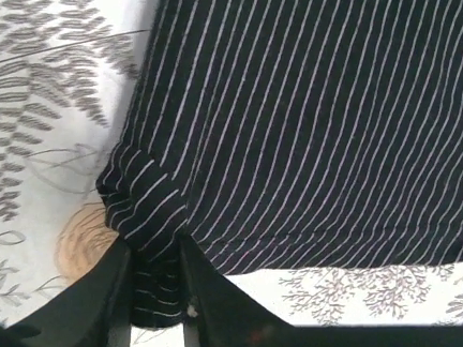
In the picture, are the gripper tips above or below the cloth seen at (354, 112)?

below

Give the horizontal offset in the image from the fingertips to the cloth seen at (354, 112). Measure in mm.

right 73 mm

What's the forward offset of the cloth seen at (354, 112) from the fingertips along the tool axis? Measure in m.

about 0.049 m

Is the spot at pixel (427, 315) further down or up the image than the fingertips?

down

